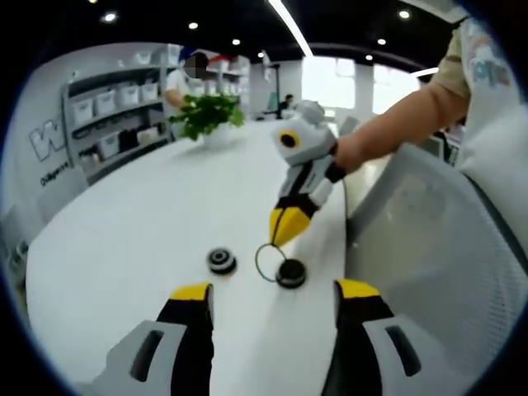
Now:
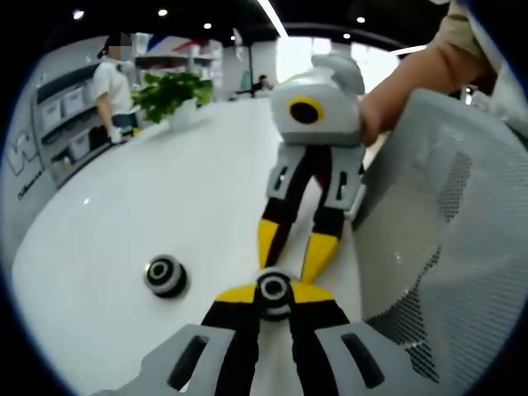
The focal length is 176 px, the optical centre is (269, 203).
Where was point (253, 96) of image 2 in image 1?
[279, 116]
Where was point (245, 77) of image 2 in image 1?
[272, 98]
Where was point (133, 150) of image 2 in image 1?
[171, 162]
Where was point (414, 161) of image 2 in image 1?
[395, 195]
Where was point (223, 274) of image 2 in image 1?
[260, 261]
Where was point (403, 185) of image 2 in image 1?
[386, 212]
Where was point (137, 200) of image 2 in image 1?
[187, 208]
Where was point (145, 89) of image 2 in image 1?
[184, 108]
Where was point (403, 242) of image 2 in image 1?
[381, 251]
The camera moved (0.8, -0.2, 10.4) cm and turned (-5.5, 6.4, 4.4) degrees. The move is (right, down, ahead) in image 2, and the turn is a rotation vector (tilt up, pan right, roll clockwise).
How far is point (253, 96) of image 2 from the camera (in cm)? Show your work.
In image 1: (279, 116)
Lens distortion: too large to triangulate
Estimated depth ≈ 170.8 cm
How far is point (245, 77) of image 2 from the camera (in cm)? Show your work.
In image 1: (272, 98)
Lens distortion: too large to triangulate
Estimated depth ≈ 155.7 cm
